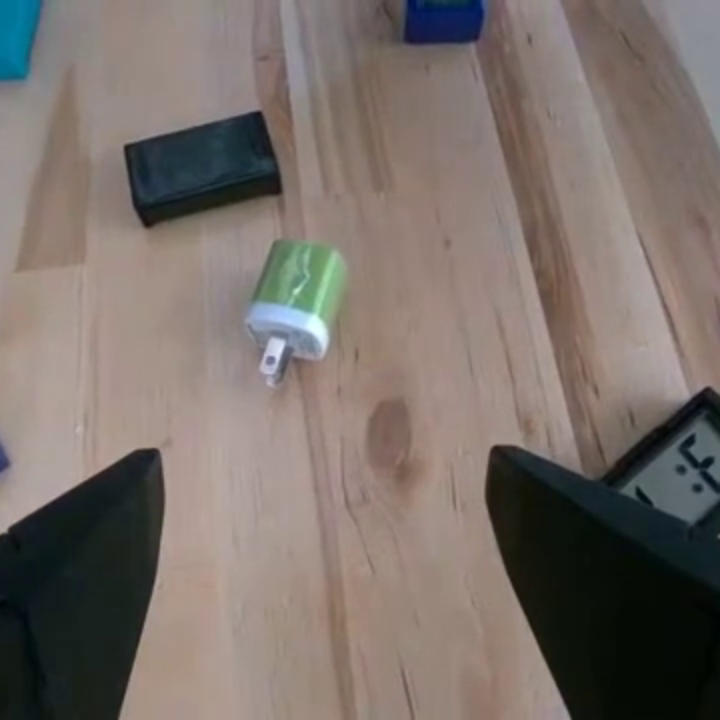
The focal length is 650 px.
To guide a person at the camera from the black clock located at (697, 465) to the green-and-white charger located at (295, 297), do I say go left or right?
Options: left | right
left
If the camera were rotated 180 degrees about its viewing axis, would the black clock located at (697, 465) appear to the right of the gripper?
Options: no | yes
no
Trimming the image from the bottom edge upward, which of the black block located at (201, 165) or the black clock located at (697, 465) stays visible longer?
Options: the black clock | the black block
the black block
In pixel coordinates with the origin at the top-left and y increasing downward, which has the larger y value: the black clock located at (697, 465) or the black block located at (201, 165)?
Options: the black clock | the black block
the black clock
